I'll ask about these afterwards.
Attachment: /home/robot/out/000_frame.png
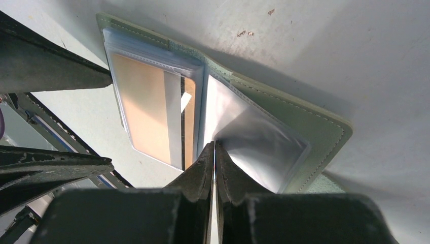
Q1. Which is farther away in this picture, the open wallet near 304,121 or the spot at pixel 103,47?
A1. The spot at pixel 103,47

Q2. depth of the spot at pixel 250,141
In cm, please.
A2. 12.8 centimetres

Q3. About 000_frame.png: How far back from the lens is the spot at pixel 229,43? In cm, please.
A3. 10.6 centimetres

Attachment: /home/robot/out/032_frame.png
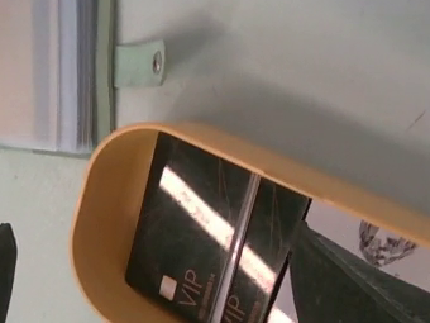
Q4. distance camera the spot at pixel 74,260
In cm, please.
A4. 26.1 centimetres

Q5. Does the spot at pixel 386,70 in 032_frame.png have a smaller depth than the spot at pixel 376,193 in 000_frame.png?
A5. No

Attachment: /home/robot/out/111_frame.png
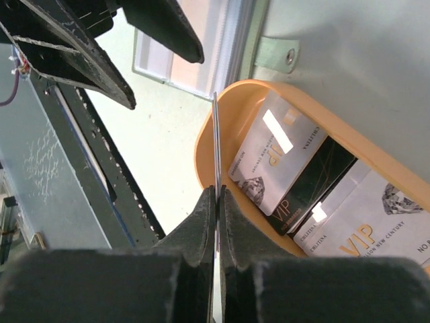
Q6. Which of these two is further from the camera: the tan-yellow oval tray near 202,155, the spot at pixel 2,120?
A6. The spot at pixel 2,120

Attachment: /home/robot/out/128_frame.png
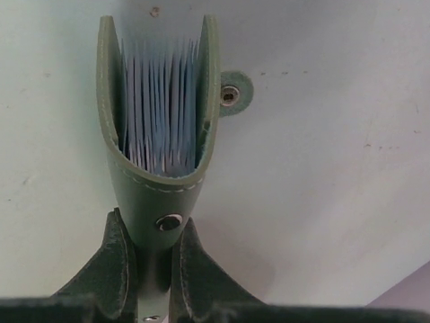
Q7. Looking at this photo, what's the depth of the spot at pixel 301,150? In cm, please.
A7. 26.0 centimetres

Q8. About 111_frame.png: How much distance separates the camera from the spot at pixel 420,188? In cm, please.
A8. 14.8 centimetres

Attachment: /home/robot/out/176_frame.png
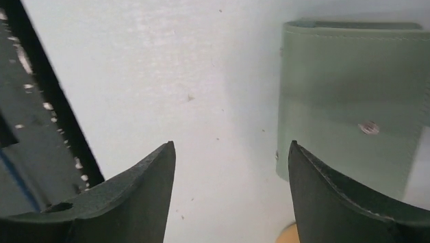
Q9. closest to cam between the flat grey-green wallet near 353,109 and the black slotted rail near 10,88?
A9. The flat grey-green wallet

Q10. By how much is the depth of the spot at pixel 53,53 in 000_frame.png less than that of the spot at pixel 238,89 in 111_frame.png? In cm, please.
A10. 6.8 centimetres

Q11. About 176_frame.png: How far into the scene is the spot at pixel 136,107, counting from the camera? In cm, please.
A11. 20.8 centimetres

